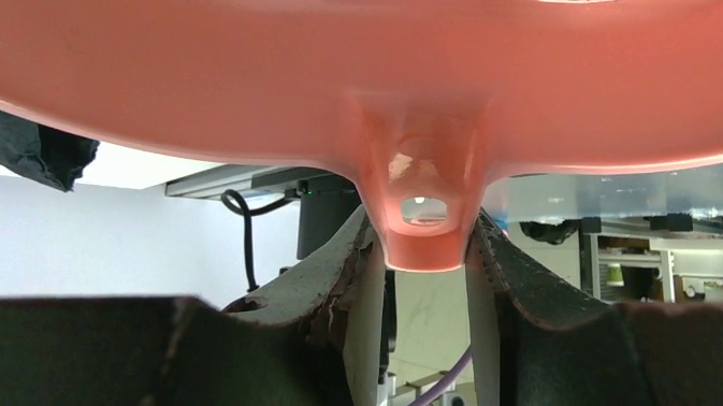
How far across, left or right, is the pink dustpan from the jaws in mm? No need to be exact. Spell it out.
Three millimetres to the right.
